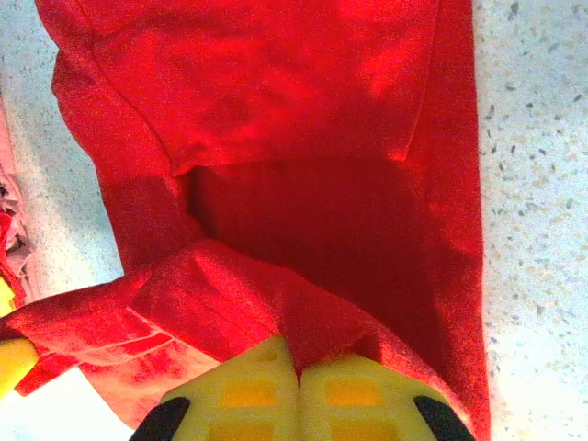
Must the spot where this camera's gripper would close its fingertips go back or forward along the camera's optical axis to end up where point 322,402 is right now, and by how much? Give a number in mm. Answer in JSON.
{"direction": "back", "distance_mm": 28}

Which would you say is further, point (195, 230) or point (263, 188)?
point (195, 230)

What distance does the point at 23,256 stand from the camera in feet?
1.092

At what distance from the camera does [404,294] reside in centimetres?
16.2

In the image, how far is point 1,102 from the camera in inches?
12.22

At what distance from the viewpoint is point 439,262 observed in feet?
0.503

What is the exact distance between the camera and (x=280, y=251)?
0.187 m

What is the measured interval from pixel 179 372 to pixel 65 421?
0.299m

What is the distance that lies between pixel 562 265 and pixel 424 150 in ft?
0.226

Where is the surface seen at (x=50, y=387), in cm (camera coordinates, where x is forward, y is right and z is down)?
(40.0, -27.5, 18.4)

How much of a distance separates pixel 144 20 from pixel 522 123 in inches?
7.39

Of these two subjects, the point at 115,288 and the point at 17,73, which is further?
the point at 17,73

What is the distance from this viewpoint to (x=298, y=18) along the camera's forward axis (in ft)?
0.513

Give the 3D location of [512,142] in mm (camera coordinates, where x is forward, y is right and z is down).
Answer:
(136, 82, -31)

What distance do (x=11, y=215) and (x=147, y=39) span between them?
24.6 centimetres

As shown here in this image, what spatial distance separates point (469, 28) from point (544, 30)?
0.94 inches

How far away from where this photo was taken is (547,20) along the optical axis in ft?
0.403

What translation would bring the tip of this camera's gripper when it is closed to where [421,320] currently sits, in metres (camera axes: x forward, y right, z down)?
(0.067, 0.055, 0.008)

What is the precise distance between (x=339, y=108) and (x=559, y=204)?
0.094m

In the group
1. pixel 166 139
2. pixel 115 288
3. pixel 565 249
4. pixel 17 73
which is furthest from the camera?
pixel 17 73

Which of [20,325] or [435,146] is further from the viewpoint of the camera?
[20,325]

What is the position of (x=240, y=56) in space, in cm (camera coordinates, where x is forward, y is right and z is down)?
(17.3, -2.7, -8.1)

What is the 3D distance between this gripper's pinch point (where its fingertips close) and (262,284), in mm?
52

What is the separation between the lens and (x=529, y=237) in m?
0.140

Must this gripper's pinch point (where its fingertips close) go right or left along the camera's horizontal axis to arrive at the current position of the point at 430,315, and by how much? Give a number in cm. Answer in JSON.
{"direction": "right", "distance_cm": 5.8}

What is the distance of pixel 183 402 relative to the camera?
0.062m

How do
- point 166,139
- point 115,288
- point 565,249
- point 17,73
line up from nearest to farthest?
point 565,249, point 115,288, point 166,139, point 17,73
